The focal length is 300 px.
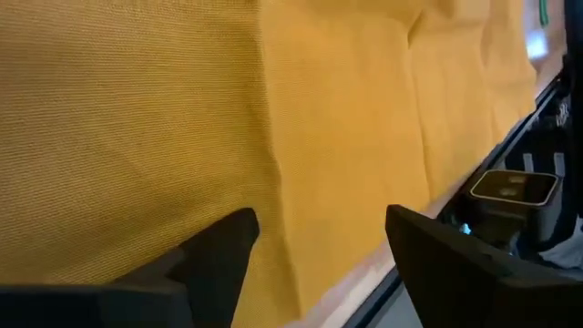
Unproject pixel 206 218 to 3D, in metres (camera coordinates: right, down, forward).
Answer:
(-0.031, 0.018, 0.106)

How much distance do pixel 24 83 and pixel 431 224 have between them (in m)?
0.112

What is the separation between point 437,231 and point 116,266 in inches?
3.70

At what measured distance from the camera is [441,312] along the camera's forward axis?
74mm

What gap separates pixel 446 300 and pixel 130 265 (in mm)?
90

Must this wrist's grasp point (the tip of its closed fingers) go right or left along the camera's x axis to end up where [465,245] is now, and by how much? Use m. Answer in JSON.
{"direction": "right", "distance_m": 0.032}

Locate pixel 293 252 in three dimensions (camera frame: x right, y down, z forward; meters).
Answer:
(0.000, 0.036, 0.125)

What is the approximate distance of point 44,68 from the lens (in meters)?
0.073

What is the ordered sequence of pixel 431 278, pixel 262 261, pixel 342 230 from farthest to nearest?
pixel 342 230, pixel 262 261, pixel 431 278

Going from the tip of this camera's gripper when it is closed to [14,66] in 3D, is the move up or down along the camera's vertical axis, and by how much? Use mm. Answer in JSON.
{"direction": "up", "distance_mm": 43}

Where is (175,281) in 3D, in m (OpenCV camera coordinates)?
(-0.022, 0.022, 0.056)

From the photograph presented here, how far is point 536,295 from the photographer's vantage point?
0.048 metres

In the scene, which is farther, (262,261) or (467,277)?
(262,261)

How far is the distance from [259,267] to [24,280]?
70 mm

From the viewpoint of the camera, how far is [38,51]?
0.235 ft

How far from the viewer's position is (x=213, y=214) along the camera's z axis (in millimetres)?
107

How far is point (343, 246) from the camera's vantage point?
14.5 cm

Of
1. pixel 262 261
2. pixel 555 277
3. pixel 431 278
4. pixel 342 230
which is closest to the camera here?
pixel 555 277

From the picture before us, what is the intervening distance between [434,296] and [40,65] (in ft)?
0.380

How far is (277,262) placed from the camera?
0.121 meters

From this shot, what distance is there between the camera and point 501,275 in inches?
2.27

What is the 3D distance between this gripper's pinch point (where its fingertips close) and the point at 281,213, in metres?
0.019

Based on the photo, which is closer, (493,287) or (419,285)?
(493,287)

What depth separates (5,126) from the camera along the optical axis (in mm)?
70

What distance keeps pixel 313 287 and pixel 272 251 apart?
0.030m

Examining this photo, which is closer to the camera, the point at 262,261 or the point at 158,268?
the point at 158,268

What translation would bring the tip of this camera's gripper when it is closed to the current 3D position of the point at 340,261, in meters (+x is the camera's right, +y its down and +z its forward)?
(0.012, 0.027, 0.034)
